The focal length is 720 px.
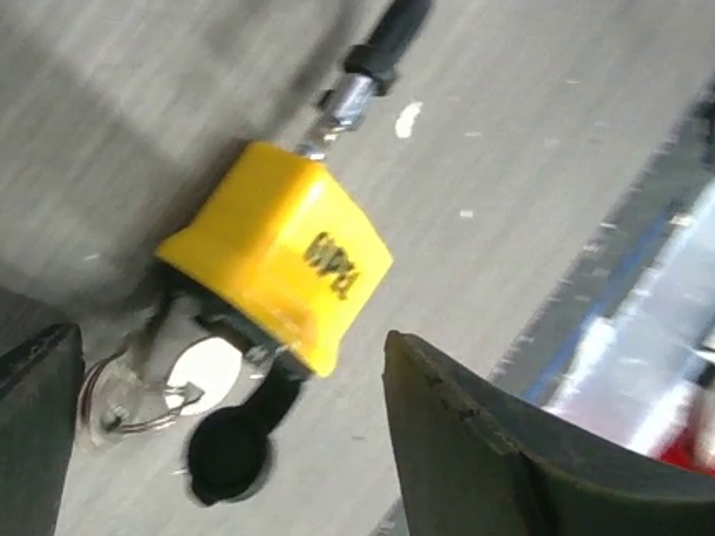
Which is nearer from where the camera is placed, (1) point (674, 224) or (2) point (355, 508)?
(2) point (355, 508)

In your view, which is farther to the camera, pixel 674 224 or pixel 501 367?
pixel 674 224

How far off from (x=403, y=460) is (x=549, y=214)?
0.198 meters

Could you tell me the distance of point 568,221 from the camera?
33.3 cm

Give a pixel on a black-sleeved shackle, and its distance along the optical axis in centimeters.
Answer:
[374, 37], 13.5 centimeters

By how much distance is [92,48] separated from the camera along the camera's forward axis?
0.116 meters

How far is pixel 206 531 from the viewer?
0.748 feet

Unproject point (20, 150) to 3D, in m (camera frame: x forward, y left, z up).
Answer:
(0.115, 0.057, 0.020)

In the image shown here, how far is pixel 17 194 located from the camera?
118 mm

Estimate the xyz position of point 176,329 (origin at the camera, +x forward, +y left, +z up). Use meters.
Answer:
(0.149, 0.039, -0.013)

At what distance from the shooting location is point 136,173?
0.448 ft

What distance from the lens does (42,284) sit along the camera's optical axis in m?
0.132

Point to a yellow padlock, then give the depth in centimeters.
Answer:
(274, 254), 14.2 centimeters

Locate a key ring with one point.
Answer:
(121, 400)

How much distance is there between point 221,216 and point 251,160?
0.55 inches

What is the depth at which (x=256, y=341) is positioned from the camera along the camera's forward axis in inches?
6.03

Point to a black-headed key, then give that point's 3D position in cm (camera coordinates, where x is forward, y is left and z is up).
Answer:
[233, 453], at (17.4, 3.1, -4.5)

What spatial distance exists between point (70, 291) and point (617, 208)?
11.85 inches

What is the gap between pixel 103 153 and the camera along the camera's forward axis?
0.128 metres

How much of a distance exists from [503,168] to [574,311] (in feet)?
0.551
